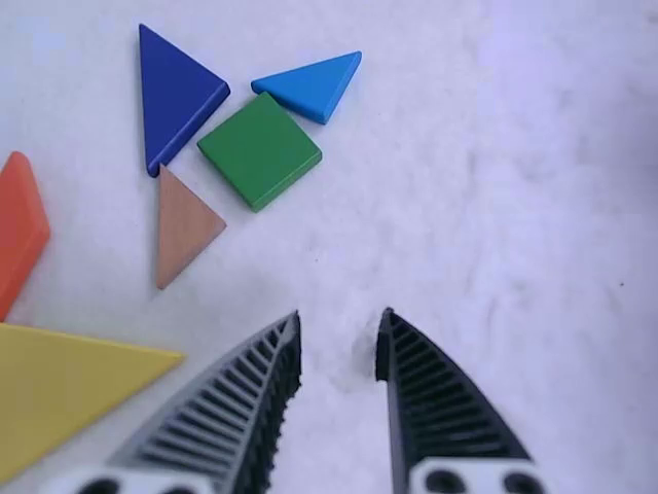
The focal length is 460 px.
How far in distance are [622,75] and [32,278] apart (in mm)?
256

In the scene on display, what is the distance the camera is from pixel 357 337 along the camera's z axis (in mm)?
176

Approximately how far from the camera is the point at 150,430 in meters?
0.09

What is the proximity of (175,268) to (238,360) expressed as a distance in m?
0.08

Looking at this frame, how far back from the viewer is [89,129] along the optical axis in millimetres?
196

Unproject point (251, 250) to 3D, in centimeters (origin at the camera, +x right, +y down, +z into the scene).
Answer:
(-3.1, 0.0, 18.4)

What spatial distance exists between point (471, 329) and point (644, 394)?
0.216 ft

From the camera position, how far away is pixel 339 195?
0.19 meters

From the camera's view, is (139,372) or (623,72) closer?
(139,372)

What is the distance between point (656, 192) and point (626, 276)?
3.8 centimetres

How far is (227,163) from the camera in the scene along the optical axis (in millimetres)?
184

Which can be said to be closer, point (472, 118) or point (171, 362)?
point (171, 362)

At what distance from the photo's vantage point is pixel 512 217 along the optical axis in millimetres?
185

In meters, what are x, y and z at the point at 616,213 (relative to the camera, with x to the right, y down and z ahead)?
(0.114, -0.014, 0.184)

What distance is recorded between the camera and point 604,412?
169mm

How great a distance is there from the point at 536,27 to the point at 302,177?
0.402ft

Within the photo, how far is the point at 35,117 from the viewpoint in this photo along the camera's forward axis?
197 millimetres

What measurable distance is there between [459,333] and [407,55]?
0.393 ft

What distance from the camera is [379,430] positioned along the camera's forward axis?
169 millimetres

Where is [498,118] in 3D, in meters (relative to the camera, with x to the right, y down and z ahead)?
(0.070, -0.054, 0.194)

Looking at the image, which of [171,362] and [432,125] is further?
[432,125]
